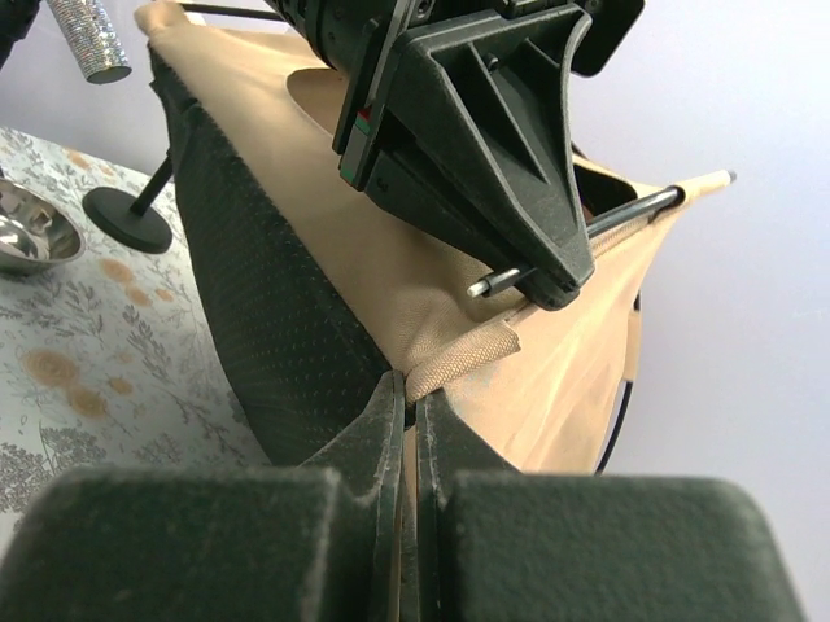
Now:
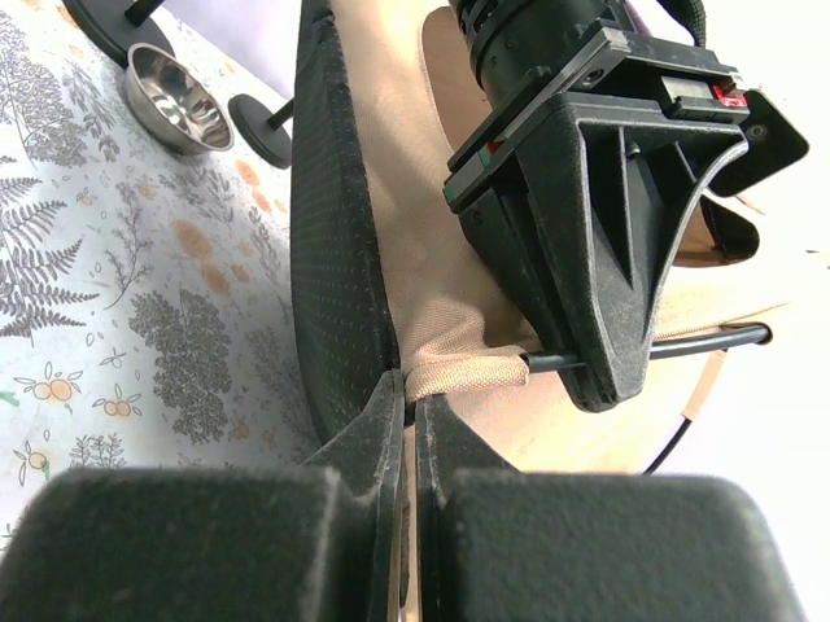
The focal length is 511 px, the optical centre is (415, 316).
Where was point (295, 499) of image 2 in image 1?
on the gripper
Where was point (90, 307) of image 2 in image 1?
out of view
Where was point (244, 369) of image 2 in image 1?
hidden
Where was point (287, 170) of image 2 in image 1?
[168, 253]
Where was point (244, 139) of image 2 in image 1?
[108, 235]
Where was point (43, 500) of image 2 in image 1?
on the gripper
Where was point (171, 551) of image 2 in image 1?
on the gripper
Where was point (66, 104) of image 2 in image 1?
out of view
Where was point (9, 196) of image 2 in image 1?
out of view
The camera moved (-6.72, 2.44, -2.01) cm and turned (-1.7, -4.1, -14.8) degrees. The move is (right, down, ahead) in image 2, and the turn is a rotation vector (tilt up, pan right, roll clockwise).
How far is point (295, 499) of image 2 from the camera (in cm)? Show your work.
Same point in image 1: it moves with the camera, so can't triangulate
Estimated depth ≈ 3.4 cm
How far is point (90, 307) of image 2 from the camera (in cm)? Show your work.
Same point in image 1: out of view, so can't triangulate
Estimated depth ≈ 32.4 cm
